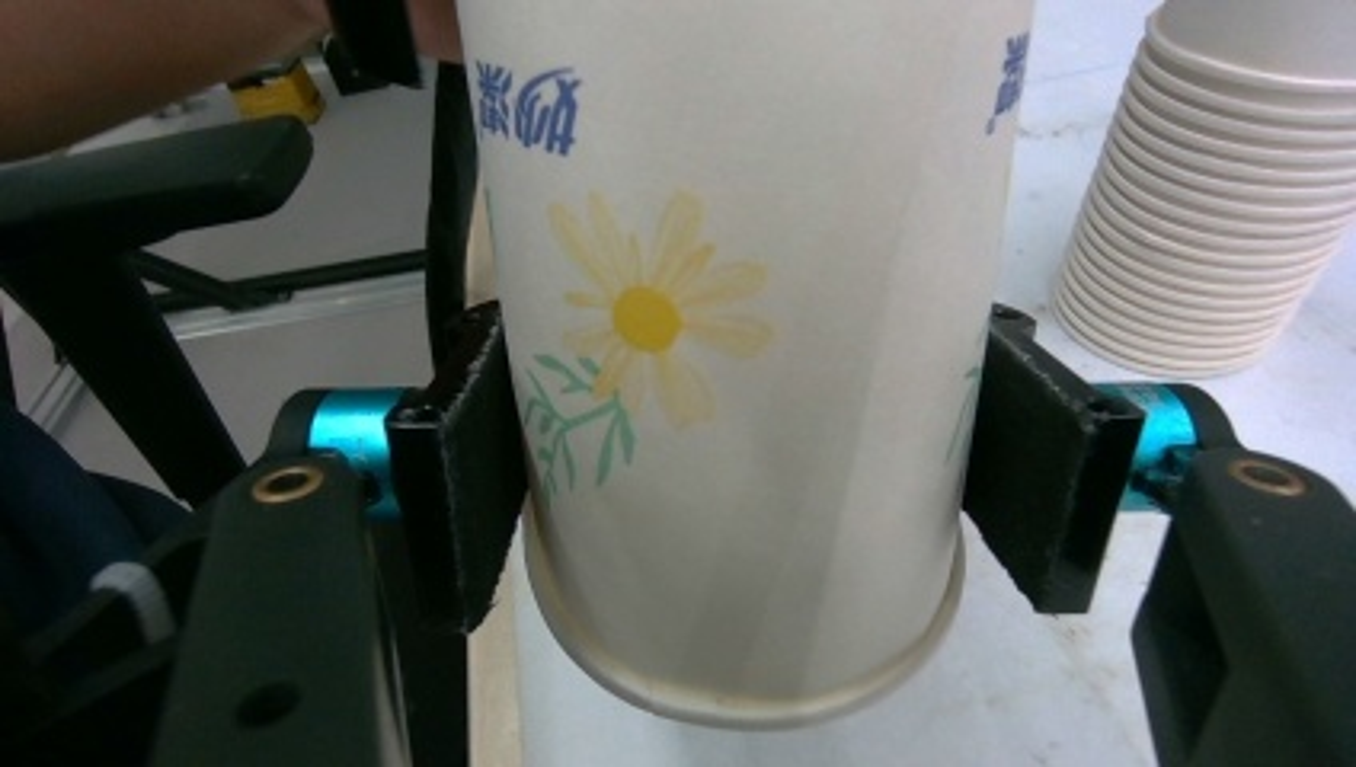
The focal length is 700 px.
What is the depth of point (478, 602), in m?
0.083
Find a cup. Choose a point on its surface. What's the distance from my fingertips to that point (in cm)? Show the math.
Where the fingertips would meet: pixel (732, 423), depth: about 11.2 cm
Cup: pixel (753, 241), depth: about 6.5 cm
Ahead = object depth - fingertip depth = 6.5 - 11.2 = -4.7 cm
Right of the fingertips: about -0.2 cm
Down from the fingertips: about -2.0 cm
Straight-line distance = sqrt(ahead^2 + right^2 + down^2) = sqrt((-4.7)^2 + (-0.2)^2 + (-2.0)^2) = 5.1 cm
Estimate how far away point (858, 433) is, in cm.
7.4
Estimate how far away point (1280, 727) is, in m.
0.052
